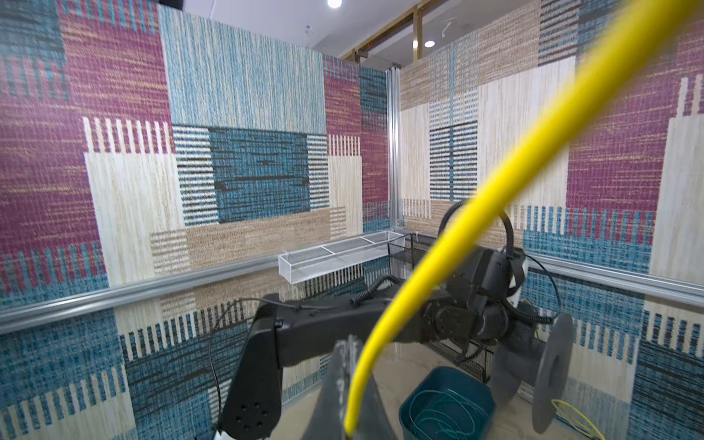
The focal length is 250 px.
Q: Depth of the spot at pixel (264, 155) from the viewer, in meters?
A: 0.660 meters.
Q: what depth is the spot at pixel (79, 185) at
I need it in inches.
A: 18.1 inches.
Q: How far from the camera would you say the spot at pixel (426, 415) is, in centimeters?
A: 63.6 centimeters.
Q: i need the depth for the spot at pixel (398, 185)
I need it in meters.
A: 0.953 meters.
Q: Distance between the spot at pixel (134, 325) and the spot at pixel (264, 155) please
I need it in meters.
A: 0.459 meters.
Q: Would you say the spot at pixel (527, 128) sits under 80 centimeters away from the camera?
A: Yep.
